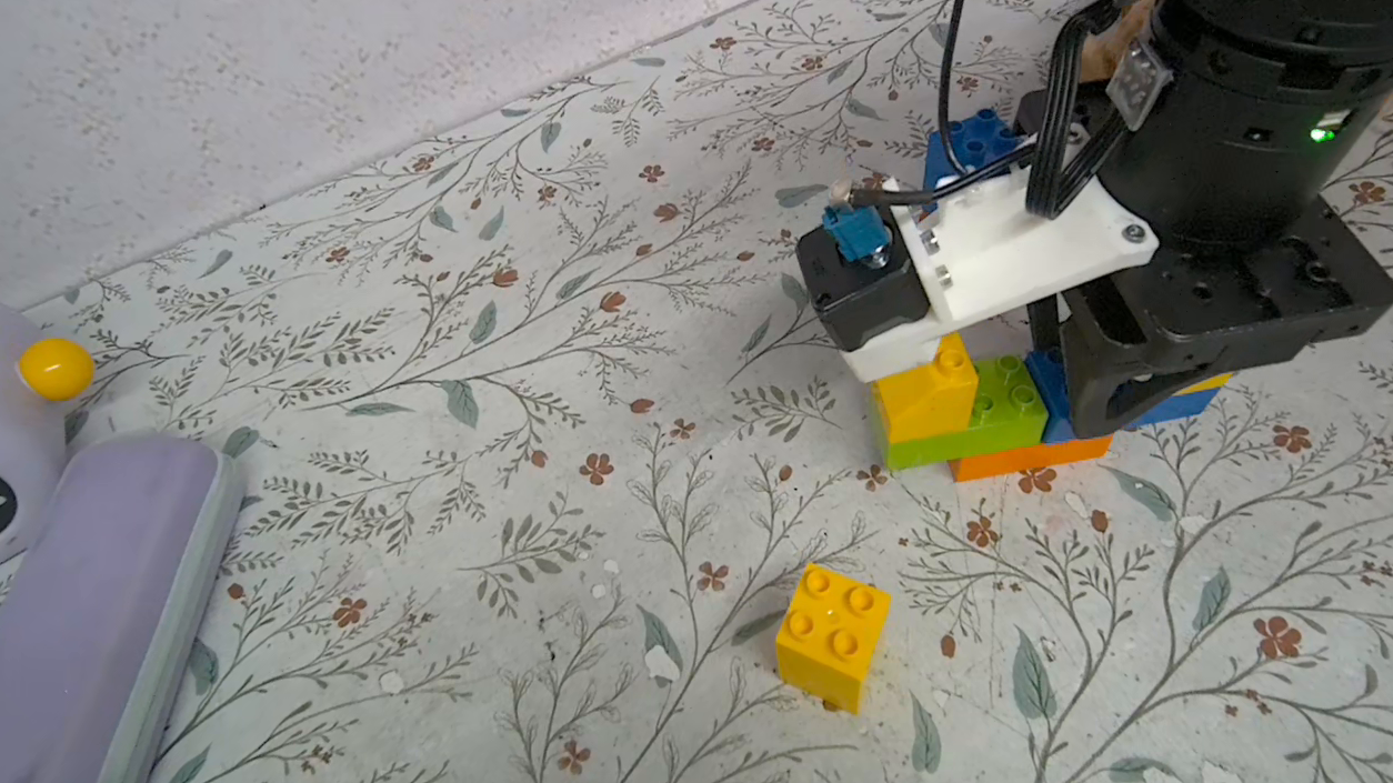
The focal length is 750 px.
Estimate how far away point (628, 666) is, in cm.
30.2
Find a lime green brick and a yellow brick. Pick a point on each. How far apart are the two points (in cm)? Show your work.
Lime green brick: pixel (1010, 415), depth ≈ 27.7 cm
Yellow brick: pixel (832, 624), depth ≈ 26.3 cm
Gap across the image ≈ 9.8 cm
Depth gap = 27.7 - 26.3 = 1.4 cm
Total distance = √(gap across the image² + depth gap²) = √(9.8² + 1.4²) = 9.9 cm
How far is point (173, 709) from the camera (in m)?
0.323
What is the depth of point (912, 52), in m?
0.504
